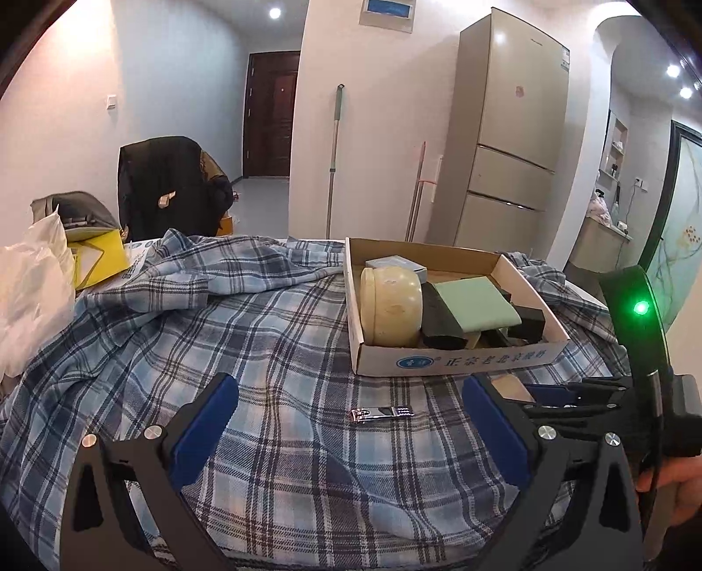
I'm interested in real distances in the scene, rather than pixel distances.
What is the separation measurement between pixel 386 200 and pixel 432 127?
0.574m

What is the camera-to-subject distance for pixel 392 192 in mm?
1613

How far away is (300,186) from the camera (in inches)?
62.26

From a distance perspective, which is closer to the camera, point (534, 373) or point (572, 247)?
point (534, 373)

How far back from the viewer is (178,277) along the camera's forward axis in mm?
232

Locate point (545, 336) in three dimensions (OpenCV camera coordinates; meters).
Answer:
(0.233, 0.048, 0.260)

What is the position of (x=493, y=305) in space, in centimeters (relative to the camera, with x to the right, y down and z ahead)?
(14.7, 0.9, 25.1)

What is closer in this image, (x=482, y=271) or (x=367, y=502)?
(x=367, y=502)

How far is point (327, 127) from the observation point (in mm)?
1374

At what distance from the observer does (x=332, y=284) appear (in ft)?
1.081

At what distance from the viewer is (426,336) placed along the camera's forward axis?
0.194m

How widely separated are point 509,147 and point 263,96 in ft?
12.379

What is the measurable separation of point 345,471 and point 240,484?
0.226 feet

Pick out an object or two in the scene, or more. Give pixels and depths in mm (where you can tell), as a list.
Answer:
- dark chair [171, 189]: 1043 mm
- yellow box [97, 259]
- fridge [509, 145]: 997 mm
- metal nail clipper [382, 413]: 191 mm
- white plastic bag [31, 299]
- blue plaid shirt [220, 334]: 238 mm

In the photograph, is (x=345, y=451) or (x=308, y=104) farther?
(x=308, y=104)

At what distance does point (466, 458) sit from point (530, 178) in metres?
1.463

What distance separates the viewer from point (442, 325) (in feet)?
0.686

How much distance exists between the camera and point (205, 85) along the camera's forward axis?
197.2cm
